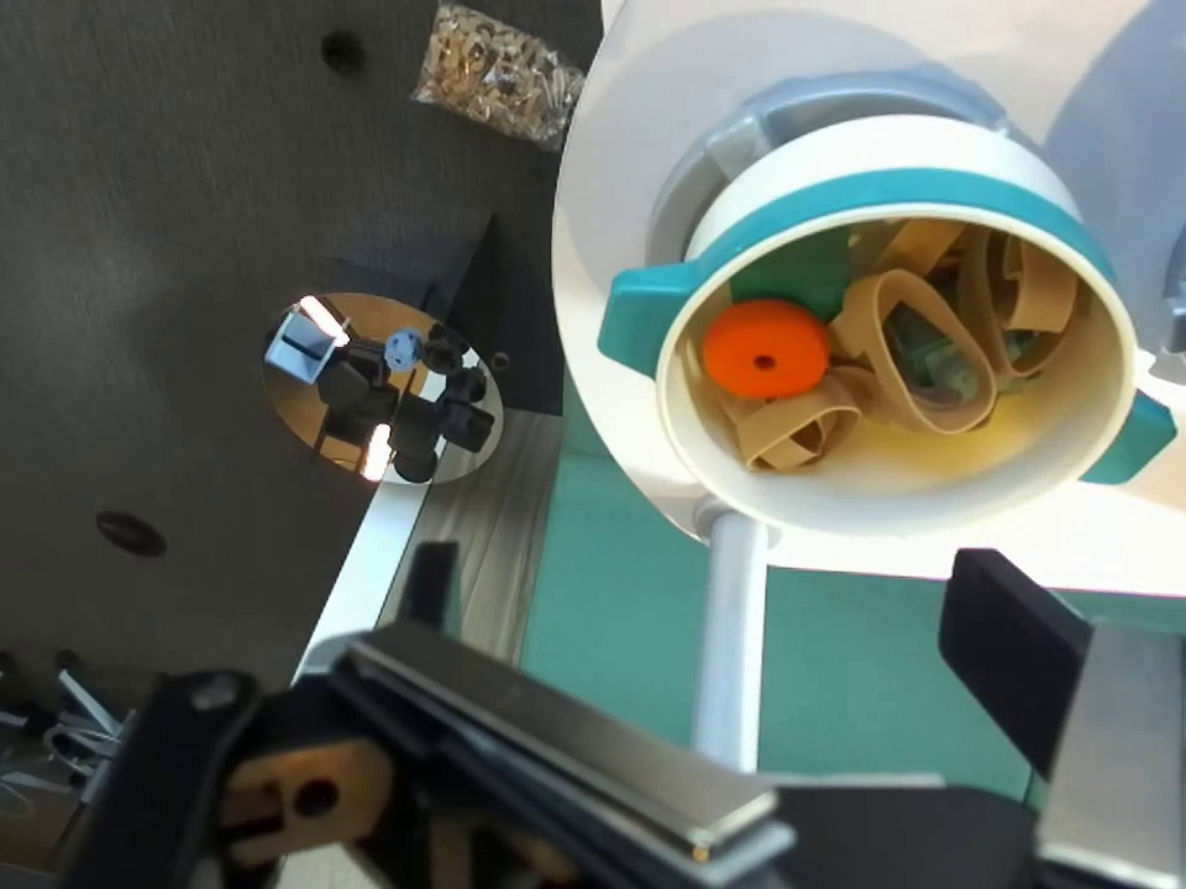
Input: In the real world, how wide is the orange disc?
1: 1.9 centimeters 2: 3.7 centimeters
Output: 2
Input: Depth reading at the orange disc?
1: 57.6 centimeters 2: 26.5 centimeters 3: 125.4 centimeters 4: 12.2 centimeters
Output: 2
